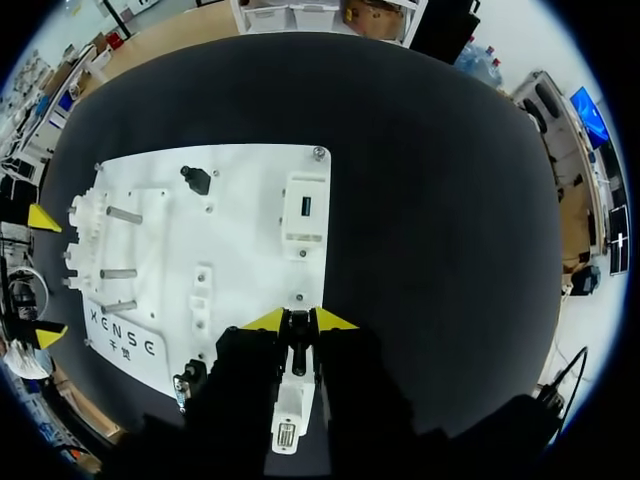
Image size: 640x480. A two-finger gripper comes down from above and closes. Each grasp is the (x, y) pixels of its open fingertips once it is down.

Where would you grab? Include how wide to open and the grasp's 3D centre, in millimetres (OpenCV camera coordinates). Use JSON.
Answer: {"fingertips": [[271, 212], [341, 214]], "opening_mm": 50, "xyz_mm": [-2, -15, 149]}

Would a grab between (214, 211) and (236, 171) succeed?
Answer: No

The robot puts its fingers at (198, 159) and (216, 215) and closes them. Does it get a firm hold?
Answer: Yes

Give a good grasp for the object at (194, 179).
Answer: [[195, 205], [216, 166]]

